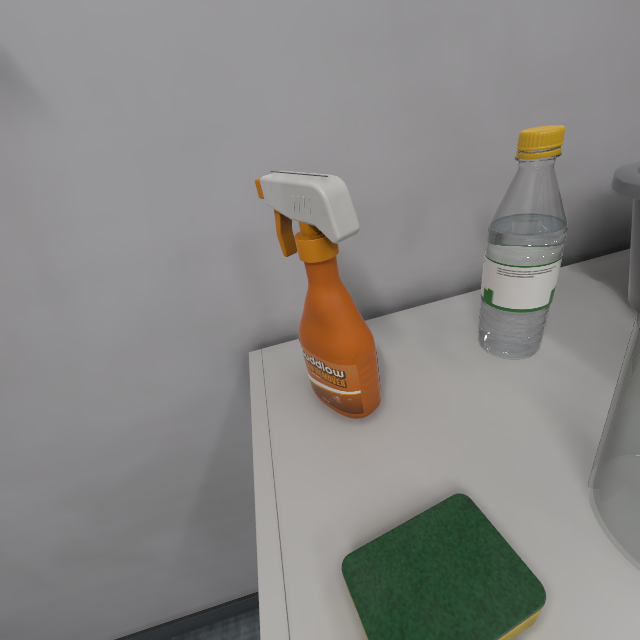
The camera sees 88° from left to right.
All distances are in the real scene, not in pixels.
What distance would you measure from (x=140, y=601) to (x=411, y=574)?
87.5 centimetres

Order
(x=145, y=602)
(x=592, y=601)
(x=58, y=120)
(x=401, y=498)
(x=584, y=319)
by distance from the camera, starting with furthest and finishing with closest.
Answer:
1. (x=145, y=602)
2. (x=584, y=319)
3. (x=58, y=120)
4. (x=401, y=498)
5. (x=592, y=601)

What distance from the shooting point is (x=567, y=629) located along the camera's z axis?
0.595 feet

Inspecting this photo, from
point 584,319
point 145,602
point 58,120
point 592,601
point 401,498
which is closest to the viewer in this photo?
point 592,601

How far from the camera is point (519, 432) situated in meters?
0.283

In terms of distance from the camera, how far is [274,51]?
308mm

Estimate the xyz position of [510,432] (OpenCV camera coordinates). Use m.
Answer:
(0.165, 0.097, 0.285)

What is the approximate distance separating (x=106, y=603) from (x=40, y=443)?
1.679 ft

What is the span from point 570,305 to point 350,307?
0.319 meters

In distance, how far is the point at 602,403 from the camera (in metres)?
0.292

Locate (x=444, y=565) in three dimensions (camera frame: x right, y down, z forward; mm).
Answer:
(71, 141, 189)

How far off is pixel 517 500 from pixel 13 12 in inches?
21.28

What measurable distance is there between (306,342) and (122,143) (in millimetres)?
263

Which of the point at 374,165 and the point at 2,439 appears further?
the point at 2,439

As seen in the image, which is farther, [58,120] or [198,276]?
[198,276]

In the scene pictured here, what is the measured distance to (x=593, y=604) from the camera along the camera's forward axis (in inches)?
7.39

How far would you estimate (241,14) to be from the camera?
291mm

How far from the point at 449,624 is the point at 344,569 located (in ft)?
0.193

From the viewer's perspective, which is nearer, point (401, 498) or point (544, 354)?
point (401, 498)

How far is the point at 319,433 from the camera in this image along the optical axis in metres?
0.320

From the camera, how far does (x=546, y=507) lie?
0.232 meters

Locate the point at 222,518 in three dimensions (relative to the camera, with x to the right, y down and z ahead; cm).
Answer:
(-19.4, 39.4, 65.4)

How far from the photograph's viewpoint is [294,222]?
0.391m
